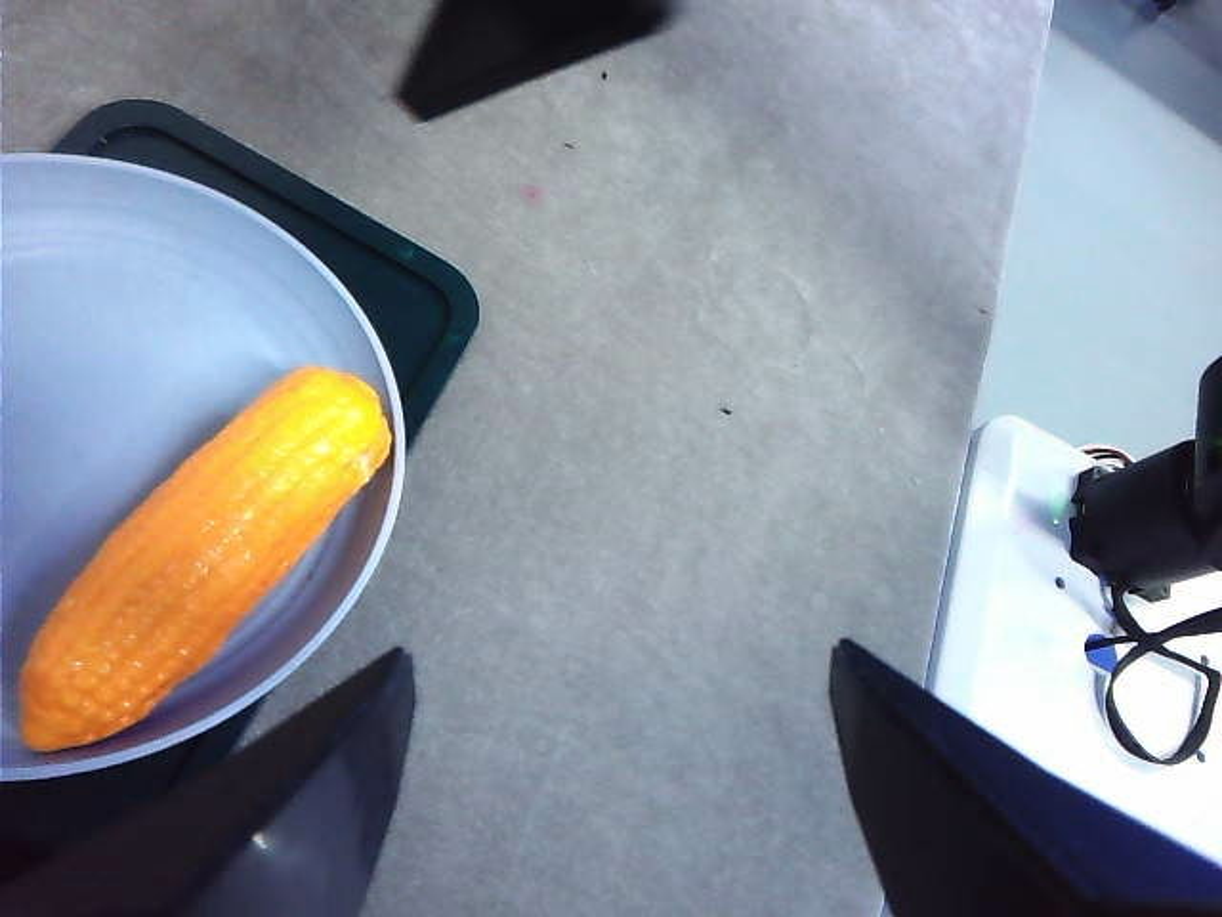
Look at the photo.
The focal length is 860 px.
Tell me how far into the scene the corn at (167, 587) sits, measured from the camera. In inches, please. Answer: It's roughly 9.8 in from the lens.
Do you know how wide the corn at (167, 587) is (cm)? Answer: Around 4.4 cm across.
